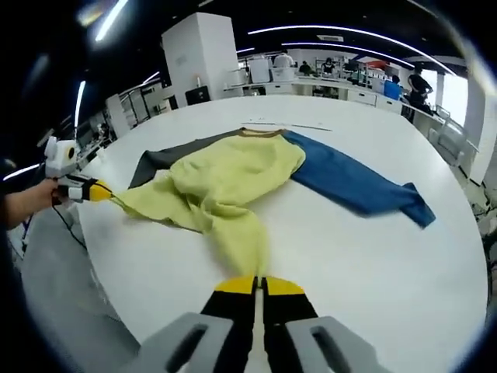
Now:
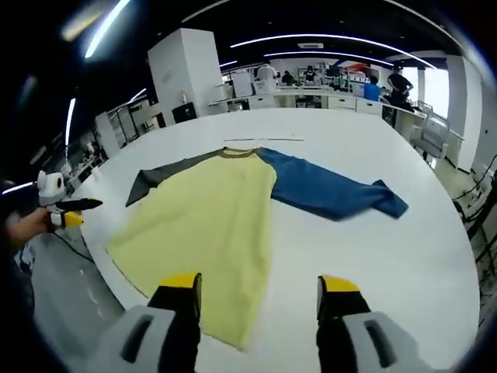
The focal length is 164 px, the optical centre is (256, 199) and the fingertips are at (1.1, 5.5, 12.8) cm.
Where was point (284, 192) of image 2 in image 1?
[311, 177]
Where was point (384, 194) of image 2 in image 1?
[413, 199]
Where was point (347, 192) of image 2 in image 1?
[376, 188]
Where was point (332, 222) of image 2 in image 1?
[358, 218]
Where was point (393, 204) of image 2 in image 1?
[422, 211]
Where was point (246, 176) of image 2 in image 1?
[270, 155]
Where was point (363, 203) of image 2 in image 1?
[392, 204]
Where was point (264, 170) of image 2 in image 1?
[290, 151]
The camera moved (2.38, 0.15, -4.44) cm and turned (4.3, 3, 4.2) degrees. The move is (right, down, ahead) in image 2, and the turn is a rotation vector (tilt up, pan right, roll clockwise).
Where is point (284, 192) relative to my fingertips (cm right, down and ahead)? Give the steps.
Same point in image 1: (311, 177)
Lens distortion: too large to triangulate
Depth ≈ 28.7 cm
Right of the camera ≈ 5.1 cm
Down from the camera ≈ -1.3 cm
Offset = (right, down, depth) − fingertips = (5.1, -1.3, 28.7) − (1.1, 5.5, 12.8) = (4.0, -6.8, 15.9) cm
Between the fingers? no
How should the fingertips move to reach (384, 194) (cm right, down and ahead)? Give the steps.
Same point in image 1: (413, 199)
Lens distortion: too large to triangulate
Depth ≈ 22.7 cm
Right of the camera ≈ 22.8 cm
Down from the camera ≈ -0.9 cm
Offset = (right, down, depth) − fingertips = (22.8, -0.9, 22.7) − (1.1, 5.5, 12.8) = (21.7, -6.4, 9.9) cm
Between the fingers? no
